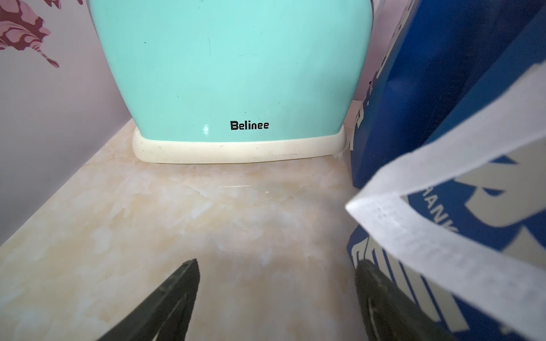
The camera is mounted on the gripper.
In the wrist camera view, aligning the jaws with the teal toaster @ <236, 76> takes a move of 3.5 cm left and 7.6 cm up.
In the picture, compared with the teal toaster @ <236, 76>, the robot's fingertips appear lower.
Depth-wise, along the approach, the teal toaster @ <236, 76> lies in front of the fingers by 12.5 cm.
